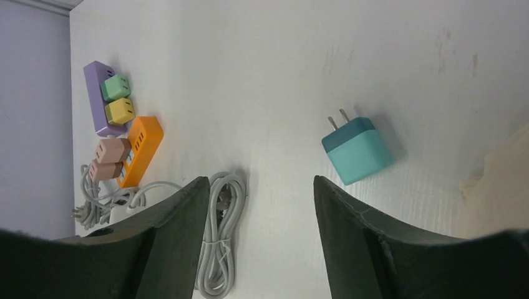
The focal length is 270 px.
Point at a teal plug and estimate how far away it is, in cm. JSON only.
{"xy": [357, 151], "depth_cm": 21.4}
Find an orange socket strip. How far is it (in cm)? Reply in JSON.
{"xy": [146, 133], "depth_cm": 44.0}
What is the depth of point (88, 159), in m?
0.719
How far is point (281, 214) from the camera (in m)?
0.301
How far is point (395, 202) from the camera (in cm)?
22.2
